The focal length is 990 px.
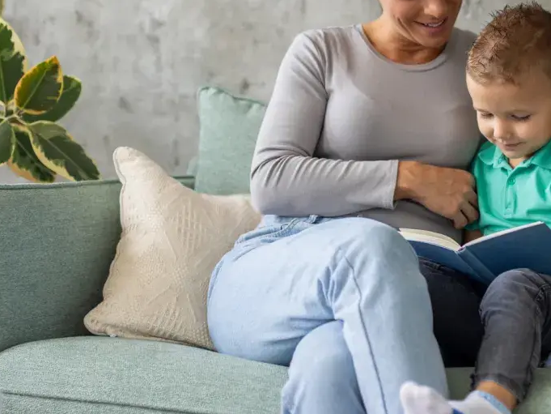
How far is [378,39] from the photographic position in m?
1.93

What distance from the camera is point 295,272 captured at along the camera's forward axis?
1.47 meters

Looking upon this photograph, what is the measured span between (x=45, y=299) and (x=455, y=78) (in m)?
0.87

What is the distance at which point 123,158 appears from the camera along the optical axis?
204cm

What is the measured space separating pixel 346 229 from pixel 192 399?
0.36 meters

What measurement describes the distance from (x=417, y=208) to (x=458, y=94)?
0.24 metres

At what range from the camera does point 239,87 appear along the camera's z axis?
2.56 m

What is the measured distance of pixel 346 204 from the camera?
68.5 inches

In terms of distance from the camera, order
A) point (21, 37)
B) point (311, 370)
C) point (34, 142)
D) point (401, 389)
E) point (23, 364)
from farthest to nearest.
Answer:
1. point (21, 37)
2. point (34, 142)
3. point (23, 364)
4. point (311, 370)
5. point (401, 389)

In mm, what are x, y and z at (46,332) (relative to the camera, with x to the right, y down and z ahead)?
(-428, 234, 1839)

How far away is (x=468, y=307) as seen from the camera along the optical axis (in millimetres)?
1607

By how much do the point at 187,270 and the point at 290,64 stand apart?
438mm

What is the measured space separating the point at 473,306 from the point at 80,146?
1180mm

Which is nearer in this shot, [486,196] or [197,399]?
[197,399]

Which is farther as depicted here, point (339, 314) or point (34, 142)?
point (34, 142)

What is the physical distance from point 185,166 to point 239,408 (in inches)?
48.6

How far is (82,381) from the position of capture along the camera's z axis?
162 cm

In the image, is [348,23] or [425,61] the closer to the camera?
[425,61]

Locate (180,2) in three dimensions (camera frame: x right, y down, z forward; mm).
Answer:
(-253, -541, 2625)

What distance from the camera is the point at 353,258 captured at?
1363 mm

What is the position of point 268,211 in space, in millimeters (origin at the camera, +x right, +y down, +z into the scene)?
(-13, 7, 1797)

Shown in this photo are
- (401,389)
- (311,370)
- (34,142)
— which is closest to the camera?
(401,389)

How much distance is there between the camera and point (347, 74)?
6.14 feet
